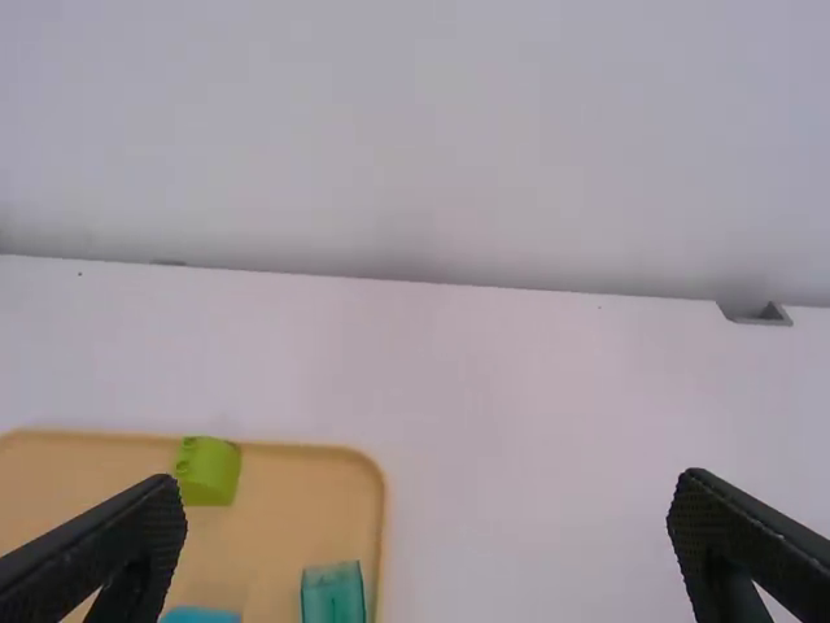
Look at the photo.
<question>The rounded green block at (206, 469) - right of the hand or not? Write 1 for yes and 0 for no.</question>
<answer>0</answer>
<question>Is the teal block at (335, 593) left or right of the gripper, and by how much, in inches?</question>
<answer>Left: 2.0 in.</answer>
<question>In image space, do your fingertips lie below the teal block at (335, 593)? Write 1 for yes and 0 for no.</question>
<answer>0.</answer>
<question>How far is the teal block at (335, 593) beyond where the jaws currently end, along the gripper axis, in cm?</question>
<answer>11.1 cm.</answer>
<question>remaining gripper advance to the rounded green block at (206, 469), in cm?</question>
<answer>16.7 cm.</answer>
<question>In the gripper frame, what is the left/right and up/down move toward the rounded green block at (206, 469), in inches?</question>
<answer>Left: 5.3 in, then down: 5.8 in.</answer>
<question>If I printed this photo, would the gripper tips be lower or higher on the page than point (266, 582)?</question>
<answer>Higher.</answer>
